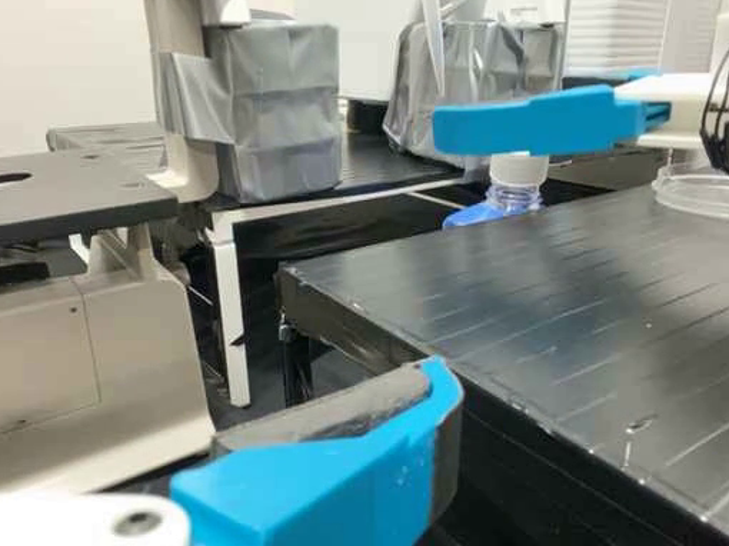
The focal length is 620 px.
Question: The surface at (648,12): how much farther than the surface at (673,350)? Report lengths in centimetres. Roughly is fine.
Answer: 32 cm.

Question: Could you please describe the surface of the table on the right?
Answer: Shiny black covering

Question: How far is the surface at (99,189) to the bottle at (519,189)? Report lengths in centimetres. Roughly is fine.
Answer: 26 cm.

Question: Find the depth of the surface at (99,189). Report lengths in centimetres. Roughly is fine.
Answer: 36 cm.

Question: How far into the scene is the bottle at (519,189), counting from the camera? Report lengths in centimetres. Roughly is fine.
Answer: 42 cm.

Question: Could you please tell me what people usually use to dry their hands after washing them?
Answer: A towel

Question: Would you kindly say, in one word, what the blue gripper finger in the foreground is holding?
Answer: Nothing

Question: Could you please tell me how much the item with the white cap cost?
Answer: I'm sorry, but the photo can't tell me its price.

